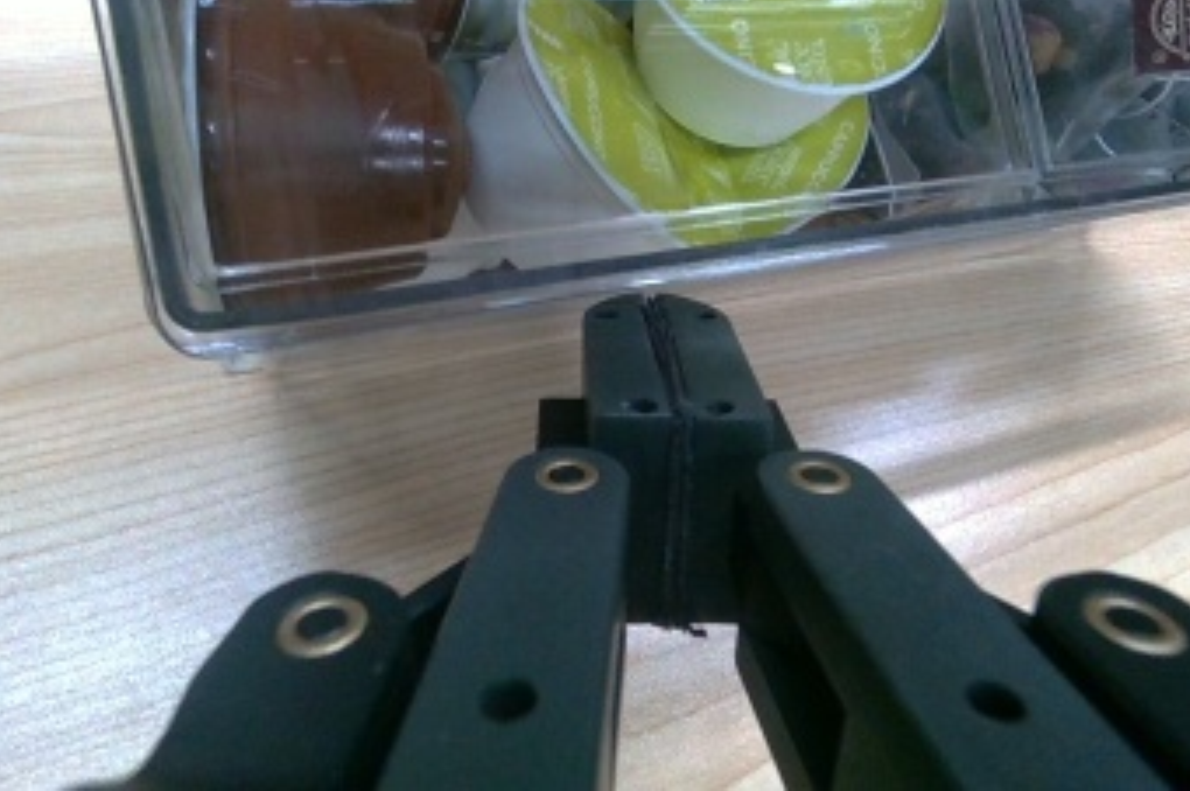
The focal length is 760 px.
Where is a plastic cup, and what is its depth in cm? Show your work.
Location: (775, 33)
Opposite edges: (638, 49), (929, 49)
Size in pixels = 929 - 638 = 291 px
True size: about 4.5 cm
Depth = focal length * true size / size in pixels = 760 * 4.5 / 291 = 11.8 cm
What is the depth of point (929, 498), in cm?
18.1
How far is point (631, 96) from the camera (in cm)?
11.5
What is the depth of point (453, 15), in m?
0.127
